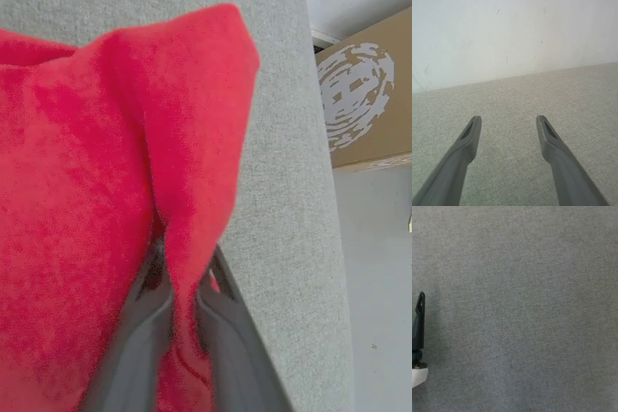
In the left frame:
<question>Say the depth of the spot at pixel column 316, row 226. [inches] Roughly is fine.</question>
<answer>9 inches</answer>
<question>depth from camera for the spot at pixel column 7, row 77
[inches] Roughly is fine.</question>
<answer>4 inches</answer>
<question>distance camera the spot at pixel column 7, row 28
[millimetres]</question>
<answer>112 millimetres</answer>
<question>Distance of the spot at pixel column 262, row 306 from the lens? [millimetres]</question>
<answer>177 millimetres</answer>
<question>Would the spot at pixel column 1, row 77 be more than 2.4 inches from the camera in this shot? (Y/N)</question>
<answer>Y</answer>
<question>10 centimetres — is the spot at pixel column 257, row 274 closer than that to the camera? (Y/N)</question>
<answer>N</answer>
